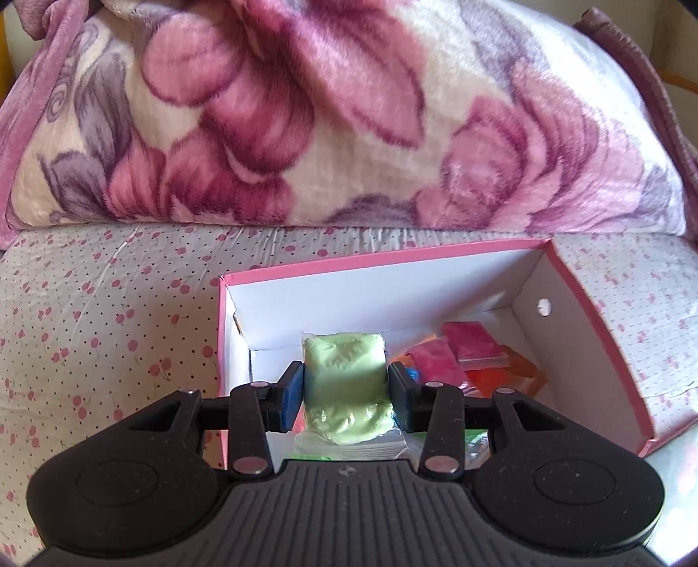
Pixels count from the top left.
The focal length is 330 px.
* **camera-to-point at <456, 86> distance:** 0.271 m
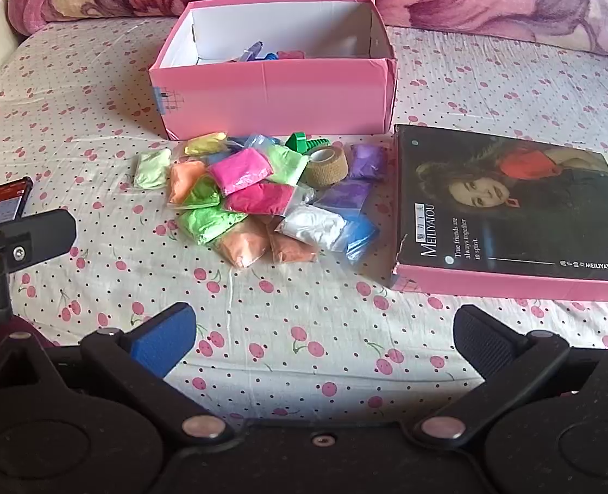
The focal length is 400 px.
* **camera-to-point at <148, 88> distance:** 0.561 m
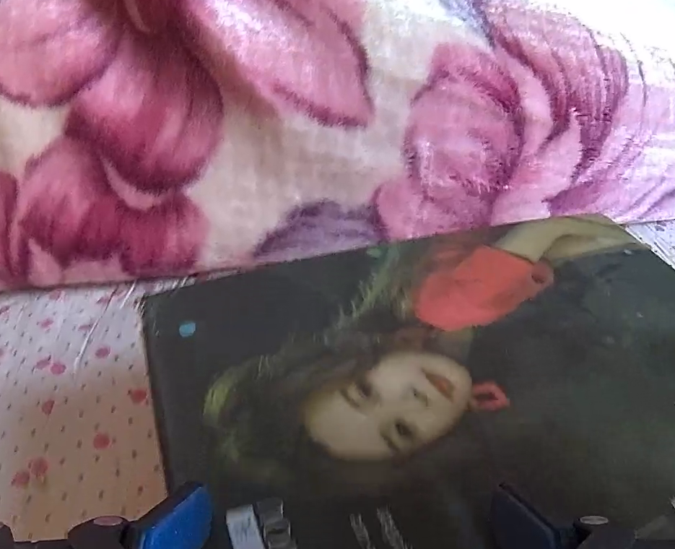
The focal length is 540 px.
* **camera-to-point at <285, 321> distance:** 0.220 m
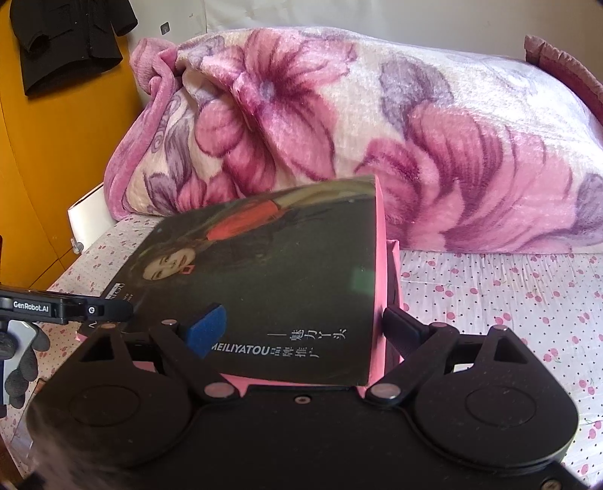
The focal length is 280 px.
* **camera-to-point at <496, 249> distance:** 0.372 m
